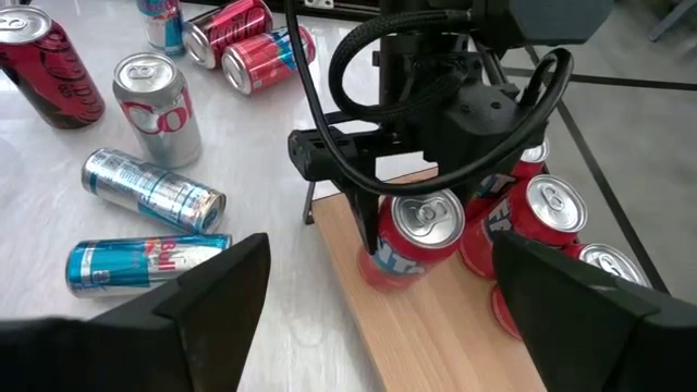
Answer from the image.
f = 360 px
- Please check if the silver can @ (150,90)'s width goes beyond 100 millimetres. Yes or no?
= No
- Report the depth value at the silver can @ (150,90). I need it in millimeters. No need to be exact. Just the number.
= 324
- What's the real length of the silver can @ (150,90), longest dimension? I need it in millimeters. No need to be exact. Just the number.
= 125
